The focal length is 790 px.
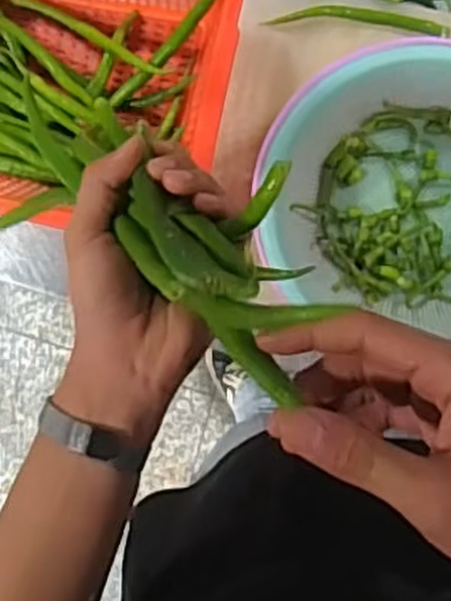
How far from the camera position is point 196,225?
413 millimetres

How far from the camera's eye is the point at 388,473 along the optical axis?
0.346 m

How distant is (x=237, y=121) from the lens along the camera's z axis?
726 millimetres

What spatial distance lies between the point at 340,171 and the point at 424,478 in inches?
15.54

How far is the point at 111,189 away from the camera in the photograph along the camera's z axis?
43.1 cm

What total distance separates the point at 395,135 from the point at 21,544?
44.8 centimetres

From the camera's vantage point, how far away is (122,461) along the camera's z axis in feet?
1.404

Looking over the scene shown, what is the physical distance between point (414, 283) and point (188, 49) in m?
0.299

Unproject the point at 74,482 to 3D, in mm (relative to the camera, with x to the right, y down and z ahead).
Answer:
(-78, 91, 427)

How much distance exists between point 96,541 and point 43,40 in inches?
19.86

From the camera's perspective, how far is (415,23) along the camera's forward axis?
2.266 ft

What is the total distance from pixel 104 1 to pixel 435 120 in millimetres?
338

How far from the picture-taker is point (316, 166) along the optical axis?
689mm

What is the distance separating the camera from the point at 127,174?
1.418 ft

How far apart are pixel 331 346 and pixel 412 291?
0.342 metres

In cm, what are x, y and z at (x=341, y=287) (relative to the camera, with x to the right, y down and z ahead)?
(9.9, -1.4, 69.7)

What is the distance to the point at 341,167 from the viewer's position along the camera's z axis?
27.27 inches

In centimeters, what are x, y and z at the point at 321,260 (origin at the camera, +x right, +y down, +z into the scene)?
(8.2, -3.7, 69.8)
